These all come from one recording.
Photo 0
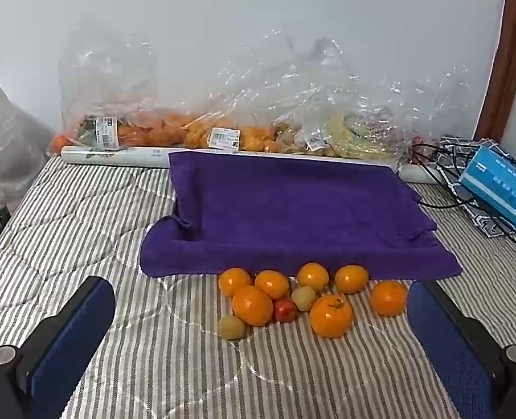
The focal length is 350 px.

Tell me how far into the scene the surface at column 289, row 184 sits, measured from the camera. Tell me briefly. It's about 54.3 centimeters away.
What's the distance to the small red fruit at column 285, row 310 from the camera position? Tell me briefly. 33.8 centimeters from the camera.
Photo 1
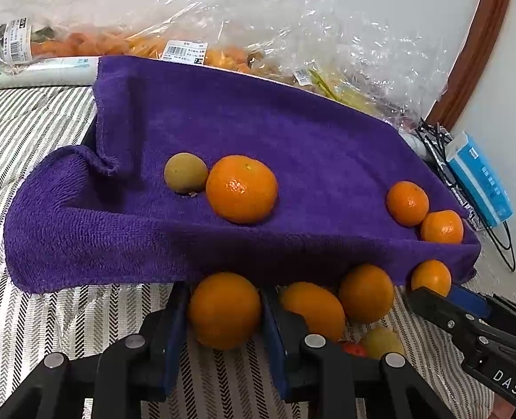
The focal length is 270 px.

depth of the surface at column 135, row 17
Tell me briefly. Looks like 27.1 centimeters.
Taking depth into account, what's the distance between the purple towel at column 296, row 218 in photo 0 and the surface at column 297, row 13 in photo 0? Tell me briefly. approx 38.5 centimeters
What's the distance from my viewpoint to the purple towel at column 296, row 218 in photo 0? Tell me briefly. It's roughly 48.1 centimeters from the lens.
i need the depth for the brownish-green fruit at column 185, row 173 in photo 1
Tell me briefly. It's 14.9 centimeters away.
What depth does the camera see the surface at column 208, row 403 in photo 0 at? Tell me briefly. 26.7 centimeters or so.
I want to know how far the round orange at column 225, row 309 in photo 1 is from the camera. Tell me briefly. The round orange at column 225, row 309 in photo 1 sits about 9.8 centimeters away.
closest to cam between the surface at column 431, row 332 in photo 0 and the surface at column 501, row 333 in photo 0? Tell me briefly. The surface at column 431, row 332 in photo 0 is closest.
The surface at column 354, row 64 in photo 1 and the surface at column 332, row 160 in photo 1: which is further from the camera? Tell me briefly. The surface at column 354, row 64 in photo 1 is farther.
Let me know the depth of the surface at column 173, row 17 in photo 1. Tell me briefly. The camera is 27.9 centimeters from the surface at column 173, row 17 in photo 1.
